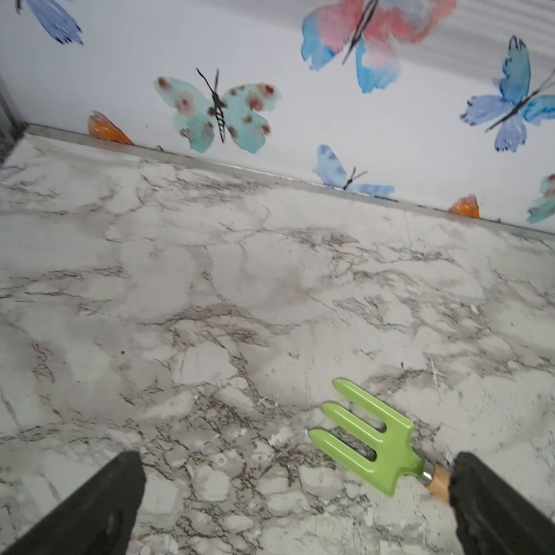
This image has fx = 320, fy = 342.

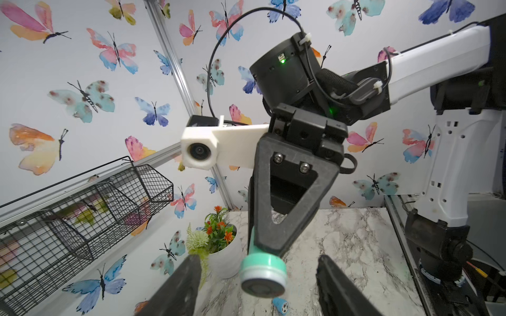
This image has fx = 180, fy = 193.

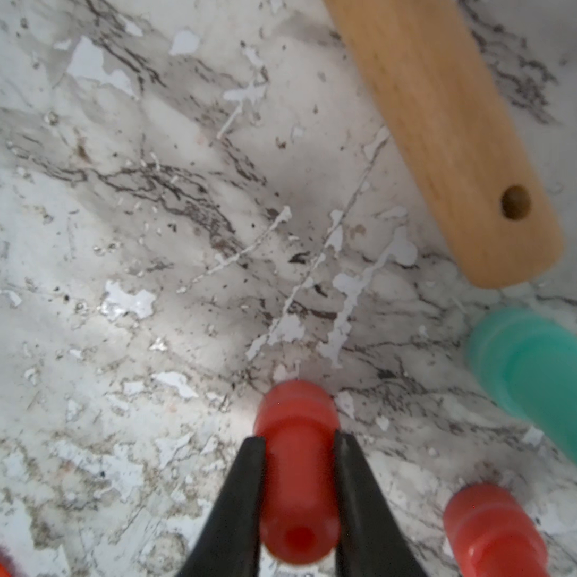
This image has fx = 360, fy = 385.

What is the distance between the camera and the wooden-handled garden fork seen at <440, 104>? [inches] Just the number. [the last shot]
2.8
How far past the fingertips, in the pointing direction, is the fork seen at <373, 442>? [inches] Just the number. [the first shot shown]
5.6
